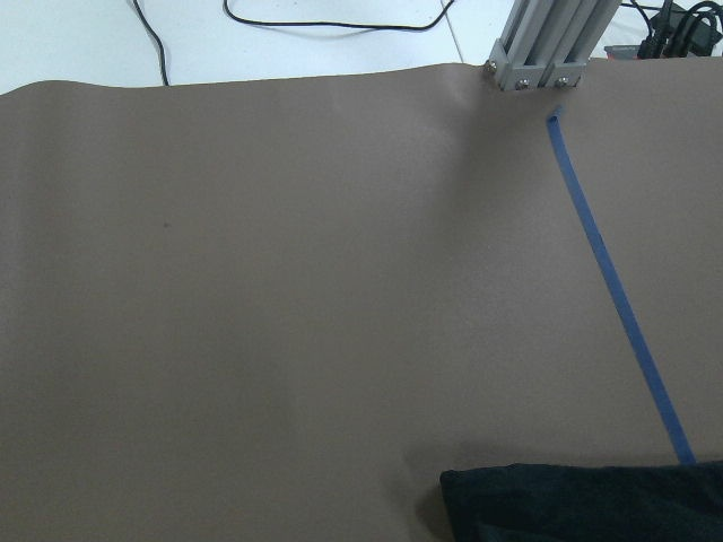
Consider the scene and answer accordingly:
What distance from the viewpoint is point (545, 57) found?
37.8 cm

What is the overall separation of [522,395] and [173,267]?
0.221 metres

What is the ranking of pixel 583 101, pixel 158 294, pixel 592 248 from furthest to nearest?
pixel 583 101, pixel 592 248, pixel 158 294

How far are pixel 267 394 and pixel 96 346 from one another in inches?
3.94

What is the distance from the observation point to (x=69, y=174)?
34.0cm

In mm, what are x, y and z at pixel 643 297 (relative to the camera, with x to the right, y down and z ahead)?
(182, 15, 339)

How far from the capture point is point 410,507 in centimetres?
27.2

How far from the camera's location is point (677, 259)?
0.355 metres

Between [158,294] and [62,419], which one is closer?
[62,419]

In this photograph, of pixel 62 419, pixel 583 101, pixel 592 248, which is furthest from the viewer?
pixel 583 101

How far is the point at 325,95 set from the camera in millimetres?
389

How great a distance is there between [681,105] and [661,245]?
0.139m

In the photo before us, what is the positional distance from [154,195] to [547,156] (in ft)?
0.901

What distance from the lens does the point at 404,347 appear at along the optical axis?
1.018ft

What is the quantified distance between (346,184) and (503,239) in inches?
4.39

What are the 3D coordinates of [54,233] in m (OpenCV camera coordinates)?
(-0.189, -0.025, 0.322)

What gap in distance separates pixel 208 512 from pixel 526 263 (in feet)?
0.779

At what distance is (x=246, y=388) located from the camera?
0.292 m

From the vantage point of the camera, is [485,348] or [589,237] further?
[589,237]

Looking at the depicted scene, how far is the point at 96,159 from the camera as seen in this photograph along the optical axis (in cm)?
34.7

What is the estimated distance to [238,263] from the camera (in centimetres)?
32.5

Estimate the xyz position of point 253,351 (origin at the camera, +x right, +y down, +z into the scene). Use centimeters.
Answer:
(-6.2, 4.5, 30.2)

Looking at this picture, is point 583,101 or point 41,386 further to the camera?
point 583,101
